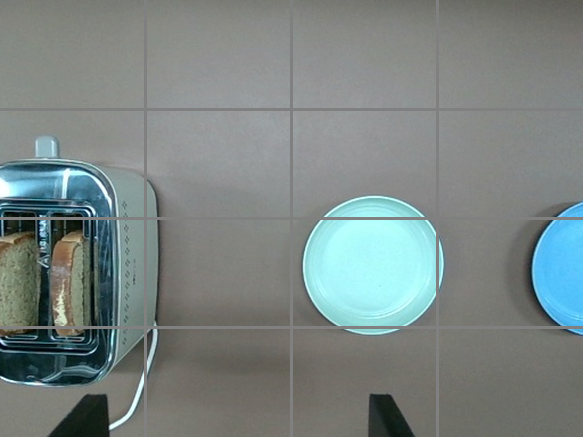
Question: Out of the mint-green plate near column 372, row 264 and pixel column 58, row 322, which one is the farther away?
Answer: Comparing the mint-green plate near column 372, row 264 with pixel column 58, row 322, the object at greater depth is the mint-green plate near column 372, row 264.

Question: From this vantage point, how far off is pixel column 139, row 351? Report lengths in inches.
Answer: Pixel column 139, row 351 sits 25.4 inches from the camera.

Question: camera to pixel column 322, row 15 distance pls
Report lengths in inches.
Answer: From where the picture was taken, pixel column 322, row 15 is about 24.8 inches away.

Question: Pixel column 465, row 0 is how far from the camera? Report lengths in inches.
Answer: The distance between the lens and pixel column 465, row 0 is 25.0 inches.

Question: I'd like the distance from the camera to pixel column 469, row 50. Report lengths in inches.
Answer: From the lens, pixel column 469, row 50 is about 25.2 inches away.

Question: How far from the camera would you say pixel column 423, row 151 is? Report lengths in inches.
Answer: The range from the camera to pixel column 423, row 151 is 25.4 inches.

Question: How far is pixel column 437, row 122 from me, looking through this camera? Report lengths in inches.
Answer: Measured from the camera, pixel column 437, row 122 is 25.3 inches away.

